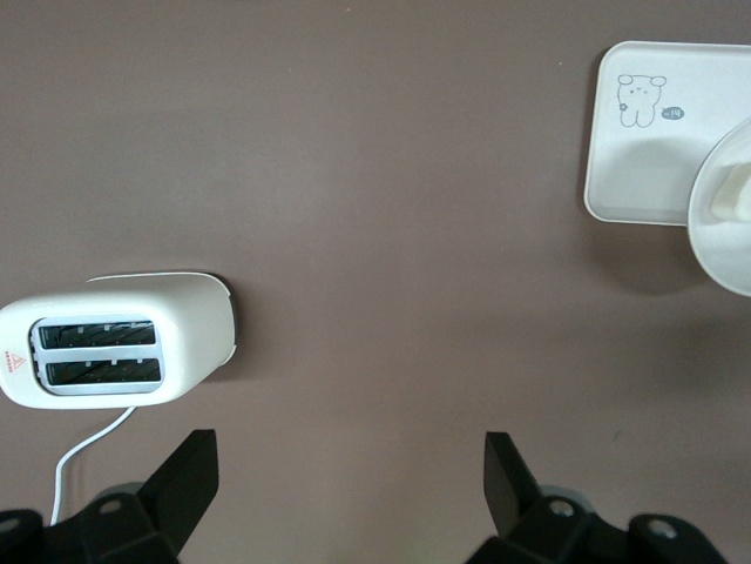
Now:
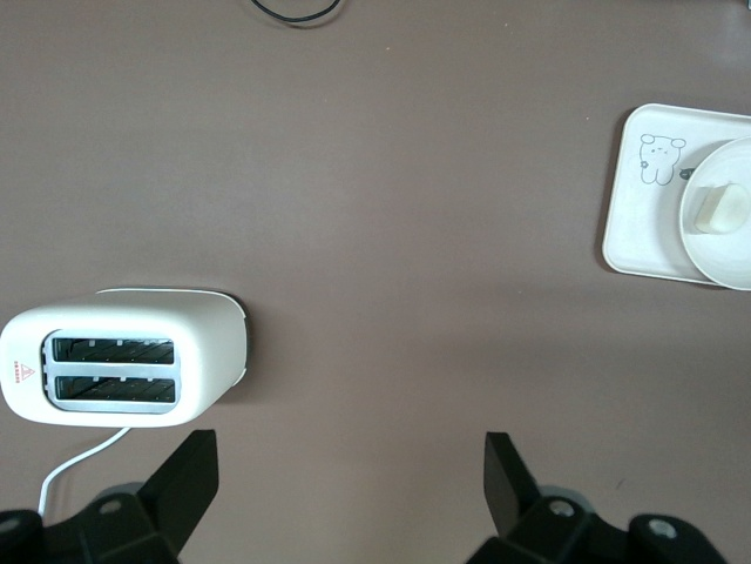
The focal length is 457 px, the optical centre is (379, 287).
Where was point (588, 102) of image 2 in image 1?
[560, 46]
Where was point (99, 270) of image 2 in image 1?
[86, 260]
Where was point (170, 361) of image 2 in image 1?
[152, 341]
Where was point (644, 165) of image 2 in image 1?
[623, 107]
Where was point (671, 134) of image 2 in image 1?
[650, 72]
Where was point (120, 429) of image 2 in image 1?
[123, 412]
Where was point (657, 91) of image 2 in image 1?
[632, 25]
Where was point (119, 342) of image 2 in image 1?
[106, 327]
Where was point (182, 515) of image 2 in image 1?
on the gripper
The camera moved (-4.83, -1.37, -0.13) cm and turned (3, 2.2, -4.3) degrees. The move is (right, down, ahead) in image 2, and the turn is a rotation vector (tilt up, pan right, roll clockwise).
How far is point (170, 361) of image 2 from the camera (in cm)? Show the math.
In image 1: (152, 341)
Lens distortion: small
Corrected for the turn = (152, 341) rotated by (-3, -2.2, 4.3) degrees = (124, 348)
Disparity in x = 124 - 170 = -46 px
Pixels from centre = 124 - 379 = -255 px
Depth = (focal length * move right - pixels from centre * move ahead) / disparity = (457 * (-4.83) - (-255) * (-0.13)) / (-46) = (-2207.31 - 33.15) / (-46) = -2240.46 / (-46) = 48.7 cm
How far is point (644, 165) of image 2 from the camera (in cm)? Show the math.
In image 1: (623, 107)
Lens distortion: small
Corrected for the turn = (623, 107) rotated by (-3, -2.2, 4.3) degrees = (608, 155)
Disparity in x = 608 - 644 = -36 px
Pixels from centre = 608 - 379 = 229 px
Depth = (focal length * move right - pixels from centre * move ahead) / disparity = (457 * (-4.83) - 229 * (-0.13)) / (-36) = (-2207.31 - (-29.77)) / (-36) = -2177.54 / (-36) = 60.5 cm
